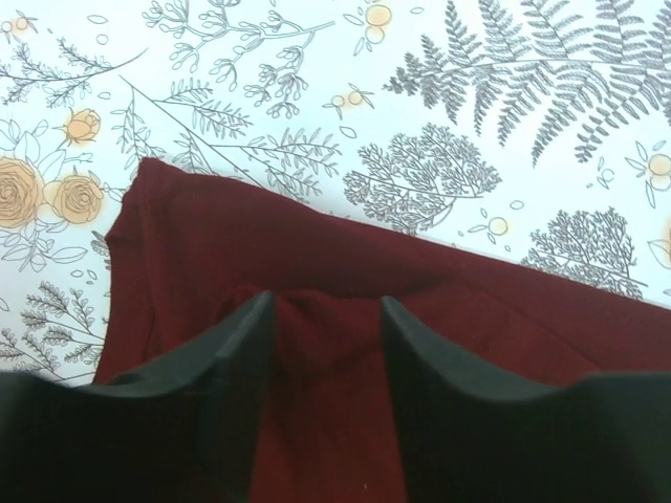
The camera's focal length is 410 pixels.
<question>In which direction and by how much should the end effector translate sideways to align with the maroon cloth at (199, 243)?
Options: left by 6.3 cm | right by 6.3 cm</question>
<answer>left by 6.3 cm</answer>
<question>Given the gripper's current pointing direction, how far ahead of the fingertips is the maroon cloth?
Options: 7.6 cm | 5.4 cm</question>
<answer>5.4 cm</answer>
